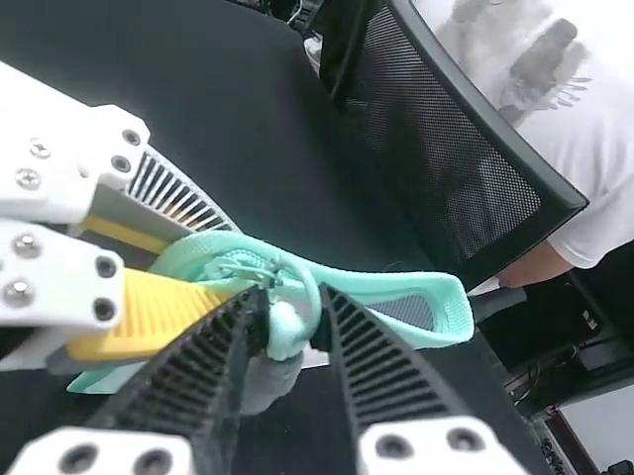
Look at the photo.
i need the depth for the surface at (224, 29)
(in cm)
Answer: 61.2 cm
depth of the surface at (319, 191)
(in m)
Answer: 0.515 m
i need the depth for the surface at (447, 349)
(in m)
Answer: 0.467 m
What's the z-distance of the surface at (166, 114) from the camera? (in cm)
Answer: 46.0 cm
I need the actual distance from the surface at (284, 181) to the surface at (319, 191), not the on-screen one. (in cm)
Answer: 4.5 cm
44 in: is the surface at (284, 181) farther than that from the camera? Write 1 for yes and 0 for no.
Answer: 0
